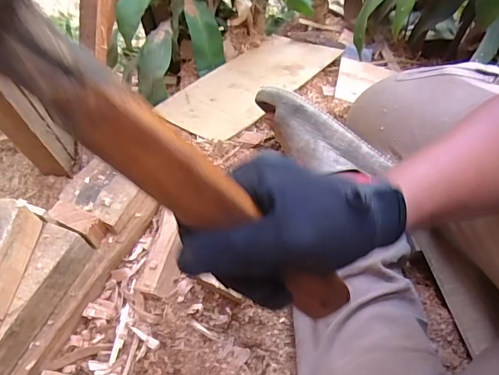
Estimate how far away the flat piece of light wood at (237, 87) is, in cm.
85.1
